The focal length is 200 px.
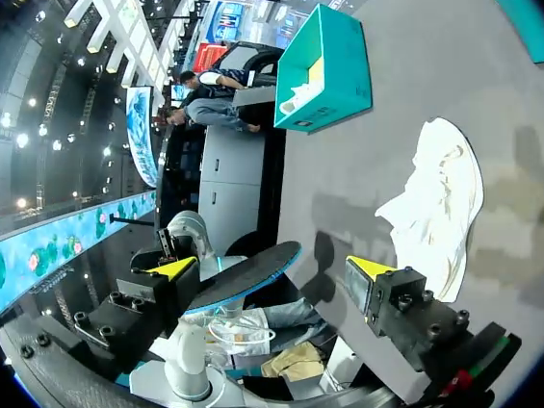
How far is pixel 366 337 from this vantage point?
0.376 meters

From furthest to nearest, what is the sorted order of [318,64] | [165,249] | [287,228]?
[287,228], [318,64], [165,249]

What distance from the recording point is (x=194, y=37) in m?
5.218

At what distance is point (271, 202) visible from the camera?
279.9 centimetres

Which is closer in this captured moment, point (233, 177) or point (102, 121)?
point (233, 177)

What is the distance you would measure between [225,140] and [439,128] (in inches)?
103.23

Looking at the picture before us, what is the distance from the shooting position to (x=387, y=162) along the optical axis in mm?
374

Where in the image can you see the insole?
[249,278]

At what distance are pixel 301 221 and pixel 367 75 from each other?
0.567 meters

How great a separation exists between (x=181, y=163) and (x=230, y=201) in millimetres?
974

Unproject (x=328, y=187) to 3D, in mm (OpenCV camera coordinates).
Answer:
(174, -51, 609)

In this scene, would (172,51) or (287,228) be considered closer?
(287,228)

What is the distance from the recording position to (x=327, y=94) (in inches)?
15.00

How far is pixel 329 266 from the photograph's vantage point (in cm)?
57.4

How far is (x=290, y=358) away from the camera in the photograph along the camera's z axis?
4.913ft

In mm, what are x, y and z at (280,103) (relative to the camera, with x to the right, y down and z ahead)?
(32, -365, 680)

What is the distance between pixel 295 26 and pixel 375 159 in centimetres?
487.0

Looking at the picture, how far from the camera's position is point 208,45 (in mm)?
4919
